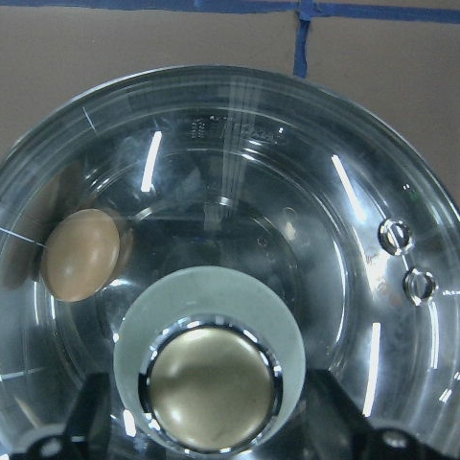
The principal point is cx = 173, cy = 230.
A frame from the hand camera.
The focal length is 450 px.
1. Roughly where is the brown egg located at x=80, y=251 relative to the camera, in cm? Use x right, y down, z forward for the axes and give x, y, z.
(-5.4, 1.2, 25.8)
2. Give the lid's coordinates in the camera frame, in cm, with axes x right, y down, z forward.
(4.8, -3.3, 26.7)
